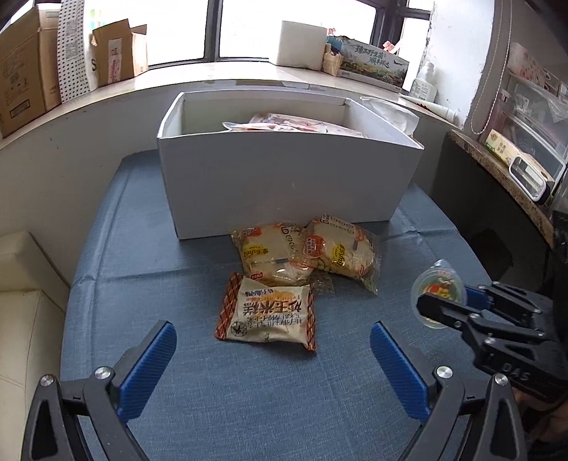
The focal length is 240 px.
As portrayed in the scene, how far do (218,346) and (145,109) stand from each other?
1.370ft

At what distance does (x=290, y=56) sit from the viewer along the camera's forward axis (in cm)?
64.0

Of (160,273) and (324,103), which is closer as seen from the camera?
(160,273)

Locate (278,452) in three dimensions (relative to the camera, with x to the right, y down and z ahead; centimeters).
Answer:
(-0.2, 16.0, 11.4)

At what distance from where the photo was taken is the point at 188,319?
18.3 cm

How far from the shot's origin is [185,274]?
0.706 feet

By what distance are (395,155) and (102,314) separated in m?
0.35

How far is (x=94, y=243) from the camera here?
22.2 cm

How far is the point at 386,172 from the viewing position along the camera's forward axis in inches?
9.91

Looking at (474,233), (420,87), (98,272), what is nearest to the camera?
(98,272)

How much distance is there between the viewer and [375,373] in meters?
0.17

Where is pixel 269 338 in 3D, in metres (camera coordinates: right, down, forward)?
(-0.011, 0.085, 0.172)

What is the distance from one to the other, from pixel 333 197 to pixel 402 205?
173mm

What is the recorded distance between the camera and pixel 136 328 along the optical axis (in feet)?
0.54

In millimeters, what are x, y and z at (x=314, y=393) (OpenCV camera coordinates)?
(25, 127, 152)

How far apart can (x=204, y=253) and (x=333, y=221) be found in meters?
0.14

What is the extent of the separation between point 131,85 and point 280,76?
32.8cm

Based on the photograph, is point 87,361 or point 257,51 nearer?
point 87,361

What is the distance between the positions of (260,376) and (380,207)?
24.8cm

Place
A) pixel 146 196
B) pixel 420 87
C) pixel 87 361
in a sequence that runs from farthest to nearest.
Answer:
pixel 420 87
pixel 146 196
pixel 87 361

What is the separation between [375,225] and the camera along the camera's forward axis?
0.31 metres

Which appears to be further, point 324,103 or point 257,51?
point 257,51

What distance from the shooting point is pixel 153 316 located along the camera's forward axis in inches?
6.99
